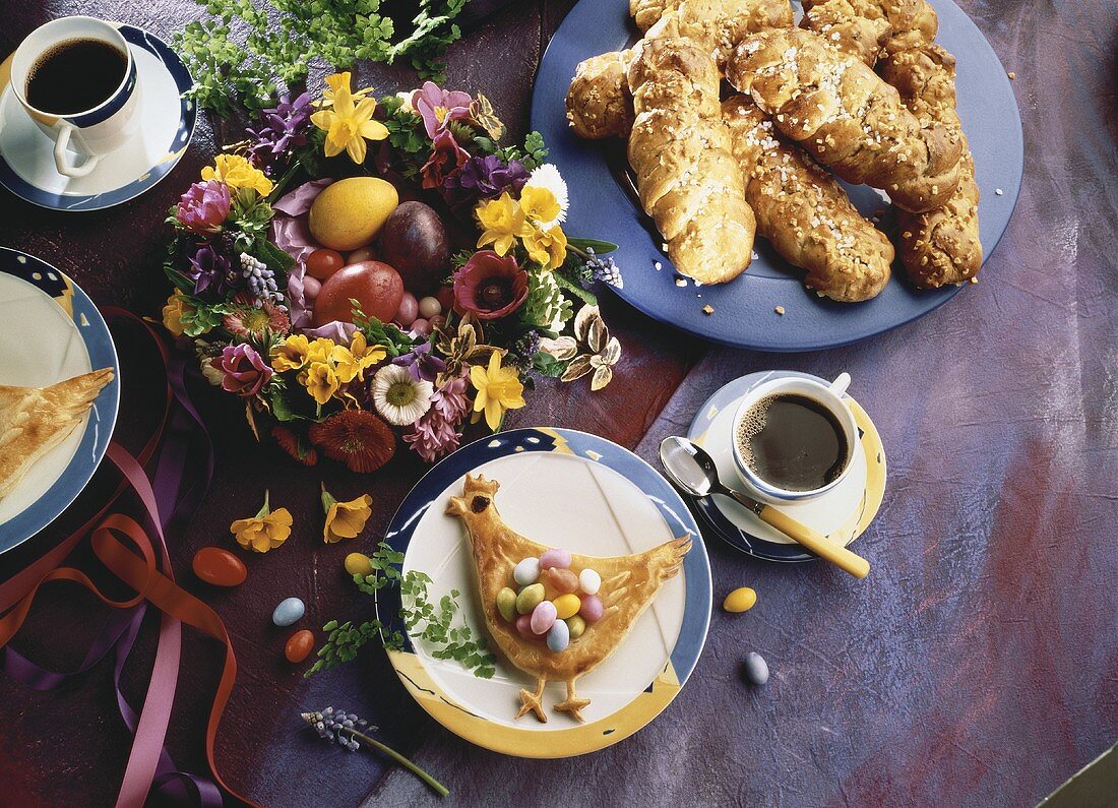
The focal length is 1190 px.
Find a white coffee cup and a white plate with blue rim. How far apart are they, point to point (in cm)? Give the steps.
White coffee cup: pixel (82, 122), depth ≈ 72.6 cm
White plate with blue rim: pixel (576, 522), depth ≈ 74.8 cm
Offset across the image ≈ 39.0 cm
Depth offset = 74.8 − 72.6 = 2.2 cm
Distance = √(offset across the image² + depth offset²) = √(39.0² + 2.2²) = 39.1 cm
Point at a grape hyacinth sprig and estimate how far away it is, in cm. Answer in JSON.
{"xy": [359, 737], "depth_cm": 73.5}
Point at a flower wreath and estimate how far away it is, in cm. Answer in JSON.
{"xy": [425, 337], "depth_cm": 72.5}
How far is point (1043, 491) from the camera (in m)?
0.826
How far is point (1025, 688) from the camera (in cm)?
79.1
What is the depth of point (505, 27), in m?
0.852
